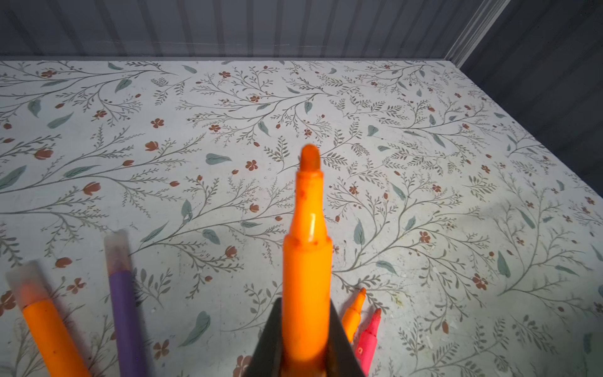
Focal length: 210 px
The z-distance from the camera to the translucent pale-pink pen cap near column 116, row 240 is 19.9 centimetres.
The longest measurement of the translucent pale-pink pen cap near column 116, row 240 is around 3.8 centimetres.
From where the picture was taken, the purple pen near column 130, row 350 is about 16.2 centimetres away.
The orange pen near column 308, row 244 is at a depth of 5.8 centimetres.
